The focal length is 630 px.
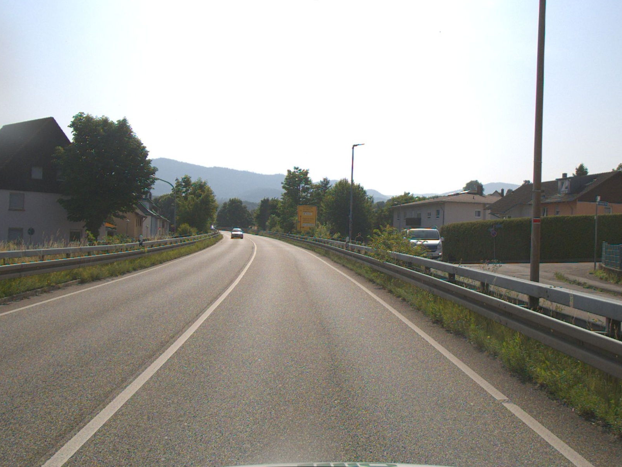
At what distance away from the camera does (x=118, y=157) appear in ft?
185

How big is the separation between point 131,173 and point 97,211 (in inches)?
173

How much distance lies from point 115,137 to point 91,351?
51.7 m

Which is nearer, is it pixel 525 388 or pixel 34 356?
pixel 525 388

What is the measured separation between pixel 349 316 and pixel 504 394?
17.4ft

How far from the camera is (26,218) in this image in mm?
56788

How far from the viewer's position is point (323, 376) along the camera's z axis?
6.68 meters

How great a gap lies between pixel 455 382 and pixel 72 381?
12.7ft

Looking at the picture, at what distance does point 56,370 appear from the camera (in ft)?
22.7

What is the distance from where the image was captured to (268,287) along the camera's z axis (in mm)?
16450

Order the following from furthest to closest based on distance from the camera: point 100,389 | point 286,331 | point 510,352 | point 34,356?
1. point 286,331
2. point 34,356
3. point 510,352
4. point 100,389

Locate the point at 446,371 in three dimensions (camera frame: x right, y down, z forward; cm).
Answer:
(148, 144, 689)

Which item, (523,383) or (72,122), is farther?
(72,122)

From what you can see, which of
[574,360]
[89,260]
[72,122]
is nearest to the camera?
[574,360]

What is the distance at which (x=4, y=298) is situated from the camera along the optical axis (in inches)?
511

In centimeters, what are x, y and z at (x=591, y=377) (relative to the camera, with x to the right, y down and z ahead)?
(260, 127, 582)

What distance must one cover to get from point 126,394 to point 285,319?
195 inches

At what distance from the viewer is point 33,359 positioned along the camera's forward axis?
743 centimetres

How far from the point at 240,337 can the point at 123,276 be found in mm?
12808

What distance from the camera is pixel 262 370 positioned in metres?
6.79

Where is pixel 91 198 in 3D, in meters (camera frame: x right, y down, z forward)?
(-19.64, -2.95, 56.27)

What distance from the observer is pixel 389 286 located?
51.7 feet
